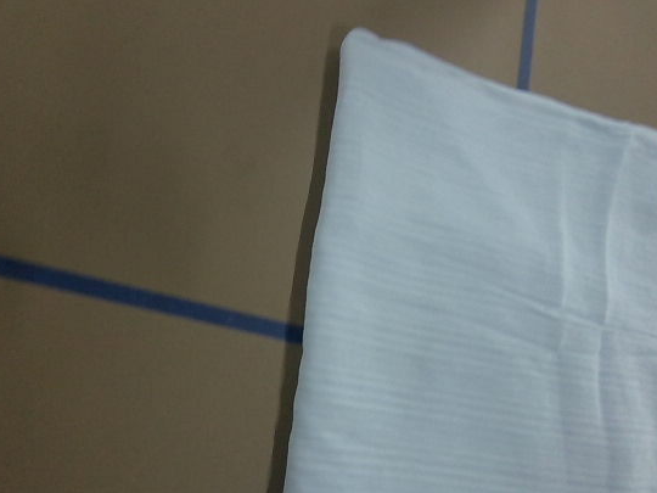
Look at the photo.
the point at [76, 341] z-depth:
262 mm.
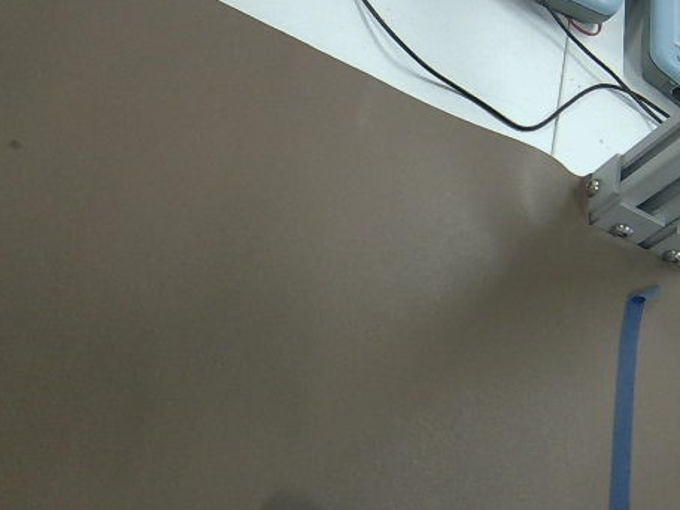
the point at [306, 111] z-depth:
320 mm.
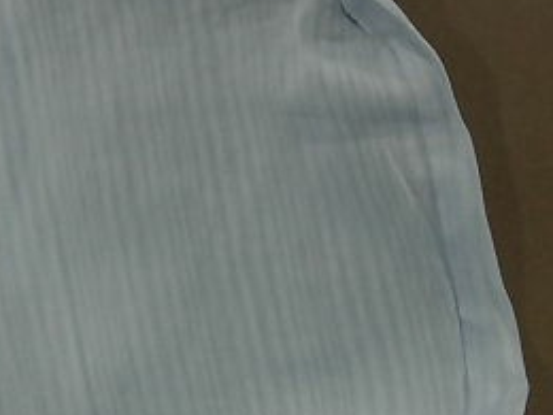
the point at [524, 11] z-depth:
279 mm.
